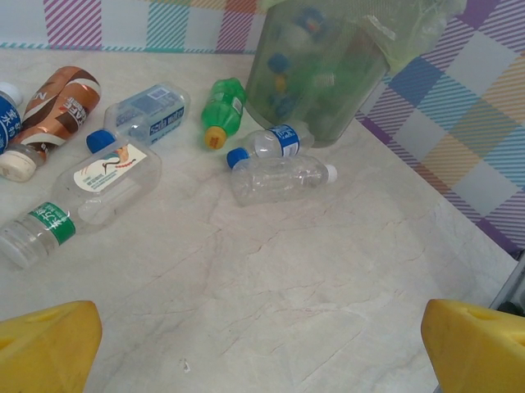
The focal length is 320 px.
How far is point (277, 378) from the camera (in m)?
0.301
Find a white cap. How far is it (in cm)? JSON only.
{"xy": [17, 167], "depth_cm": 32.7}
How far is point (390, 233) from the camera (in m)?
0.506
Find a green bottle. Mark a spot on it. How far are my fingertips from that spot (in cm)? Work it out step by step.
Where the fingertips would meet: at (260, 319), depth ≈ 9.3 cm
Green bottle: at (221, 115), depth ≈ 47.1 cm
Forward = object depth - fingertip depth = 47.1 - 9.3 = 37.8 cm
Right of the fingertips ≈ -5.3 cm
Down from the fingertips ≈ -15.6 cm
Straight-line distance = sqrt(forward^2 + right^2 + down^2) = sqrt(37.8^2 + (-5.3)^2 + (-15.6)^2) = 41.2 cm
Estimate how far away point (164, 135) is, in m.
0.465
